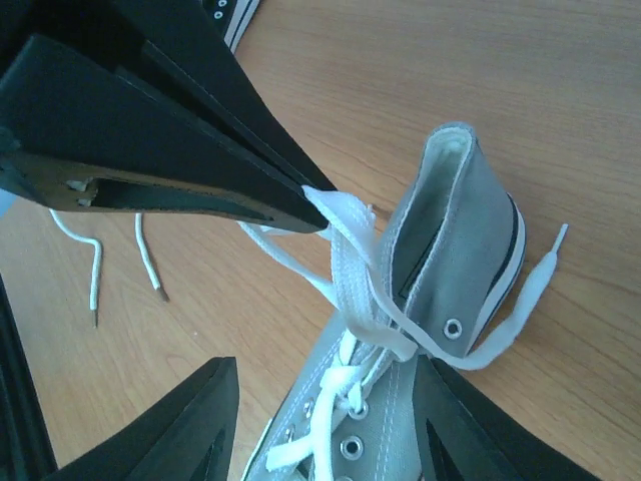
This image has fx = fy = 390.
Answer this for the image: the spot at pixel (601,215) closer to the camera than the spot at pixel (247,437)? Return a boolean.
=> True
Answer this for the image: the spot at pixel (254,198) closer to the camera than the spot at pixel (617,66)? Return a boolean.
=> True
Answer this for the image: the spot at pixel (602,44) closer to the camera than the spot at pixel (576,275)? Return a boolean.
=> False
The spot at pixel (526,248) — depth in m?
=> 0.207
